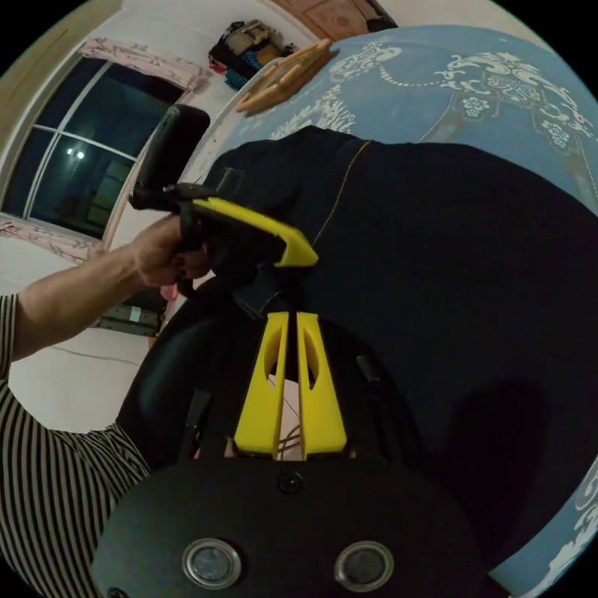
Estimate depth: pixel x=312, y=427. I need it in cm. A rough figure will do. about 6 centimeters
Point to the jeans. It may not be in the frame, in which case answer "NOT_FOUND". x=468, y=254
